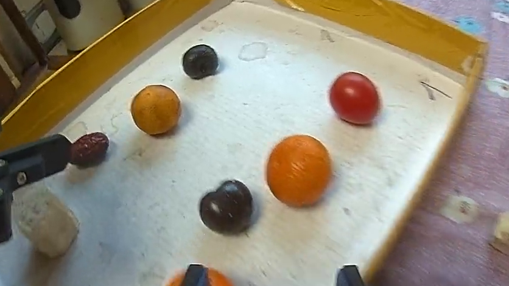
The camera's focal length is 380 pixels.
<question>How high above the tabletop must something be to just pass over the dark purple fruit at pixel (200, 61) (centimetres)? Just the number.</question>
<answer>2.4</answer>
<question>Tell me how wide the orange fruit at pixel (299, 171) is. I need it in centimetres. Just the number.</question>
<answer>3.2</answer>
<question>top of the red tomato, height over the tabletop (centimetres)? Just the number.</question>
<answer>2.7</answer>
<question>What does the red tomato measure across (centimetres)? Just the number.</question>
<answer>3.1</answer>
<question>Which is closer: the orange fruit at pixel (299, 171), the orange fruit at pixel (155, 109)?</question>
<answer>orange fruit at pixel (299, 171)</answer>
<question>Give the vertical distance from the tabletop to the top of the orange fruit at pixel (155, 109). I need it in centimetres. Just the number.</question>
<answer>3.2</answer>
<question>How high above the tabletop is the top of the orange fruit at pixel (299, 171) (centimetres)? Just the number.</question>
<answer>3.1</answer>
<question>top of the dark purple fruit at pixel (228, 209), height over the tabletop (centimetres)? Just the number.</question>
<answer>2.3</answer>
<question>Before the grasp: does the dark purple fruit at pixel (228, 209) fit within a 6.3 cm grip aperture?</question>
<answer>Yes.</answer>
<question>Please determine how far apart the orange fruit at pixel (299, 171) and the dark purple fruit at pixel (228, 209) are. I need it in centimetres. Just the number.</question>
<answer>3.8</answer>
